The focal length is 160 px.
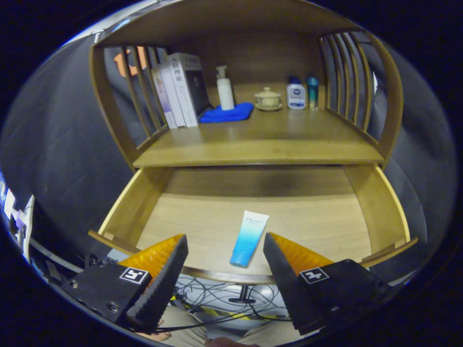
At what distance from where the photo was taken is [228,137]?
309 millimetres

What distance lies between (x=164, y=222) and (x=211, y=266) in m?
0.146

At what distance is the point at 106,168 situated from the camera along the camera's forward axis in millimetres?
849

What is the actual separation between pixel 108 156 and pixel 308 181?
3.886 ft

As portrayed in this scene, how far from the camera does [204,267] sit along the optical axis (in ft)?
0.698

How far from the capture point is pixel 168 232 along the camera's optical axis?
271 mm

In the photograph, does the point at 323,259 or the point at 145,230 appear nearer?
the point at 323,259

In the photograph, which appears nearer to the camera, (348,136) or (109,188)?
(348,136)

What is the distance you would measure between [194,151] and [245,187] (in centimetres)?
14.3

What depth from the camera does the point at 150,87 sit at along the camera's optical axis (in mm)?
316

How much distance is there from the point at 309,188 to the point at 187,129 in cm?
35.5

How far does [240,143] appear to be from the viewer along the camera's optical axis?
284 mm

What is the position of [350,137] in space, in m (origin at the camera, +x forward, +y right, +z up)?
(0.255, 0.259, 0.092)

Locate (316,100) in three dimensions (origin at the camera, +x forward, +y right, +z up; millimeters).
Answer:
(404, 284, 283)

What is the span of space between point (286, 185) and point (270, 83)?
37.1cm

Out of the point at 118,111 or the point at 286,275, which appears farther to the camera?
the point at 118,111

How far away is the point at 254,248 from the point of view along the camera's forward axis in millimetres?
219

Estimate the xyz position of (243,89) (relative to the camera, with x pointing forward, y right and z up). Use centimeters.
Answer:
(43.9, 3.9, 31.6)

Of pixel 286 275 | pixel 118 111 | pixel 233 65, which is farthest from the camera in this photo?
pixel 233 65

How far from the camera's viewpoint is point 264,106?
414mm

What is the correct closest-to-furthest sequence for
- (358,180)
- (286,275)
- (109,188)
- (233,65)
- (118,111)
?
(286,275) → (118,111) → (358,180) → (233,65) → (109,188)

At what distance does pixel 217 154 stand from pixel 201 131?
141mm

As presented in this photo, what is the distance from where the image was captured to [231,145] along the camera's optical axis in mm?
280
